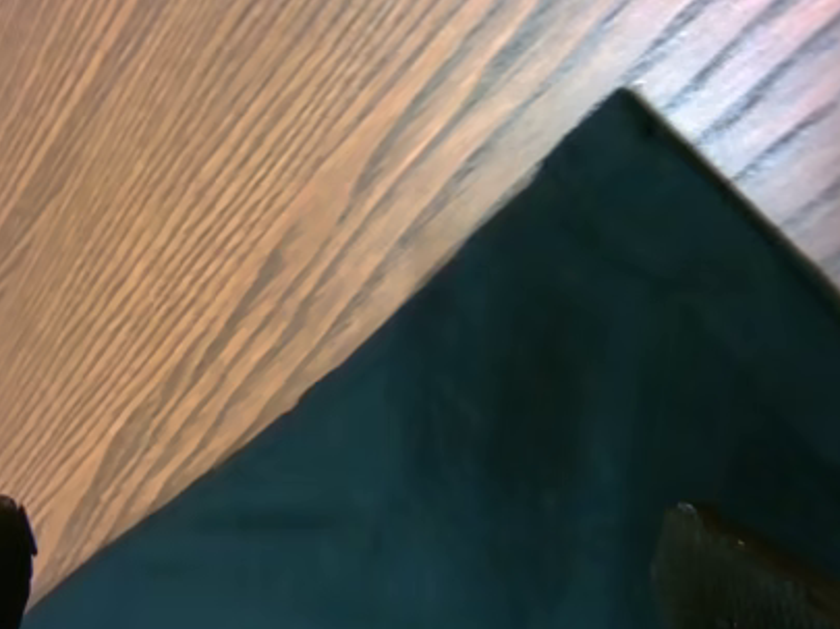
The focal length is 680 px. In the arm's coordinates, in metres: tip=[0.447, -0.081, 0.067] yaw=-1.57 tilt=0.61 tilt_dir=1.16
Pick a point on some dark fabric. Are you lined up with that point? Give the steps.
Dark fabric: pixel (627, 366)
Where the gripper would land, going straight down: (515, 386)
Gap right in the picture ≈ 0.023 m
Gap up in the picture ≈ 0.009 m
Picture right, in the arm's axes = (cos(yaw), sin(yaw)) = (cos(-1.57), sin(-1.57)) = (0.001, -1.000)
Picture up, in the arm's axes = (-sin(yaw), cos(yaw)) = (1.000, 0.001)
Move = gap right * picture right + gap up * picture up = 0.023 * (0.001, -1.000) + 0.009 * (1.000, 0.001) = (0.009, -0.023) m
Goal = tip + move = (0.447, -0.081) + (0.009, -0.023) = (0.456, -0.104) m
Distance to move = sqrt(0.009^2 + (-0.023)^2) = 0.025 m
Lined up (within 0.02 m)? 0.025 >= 0.02, so no
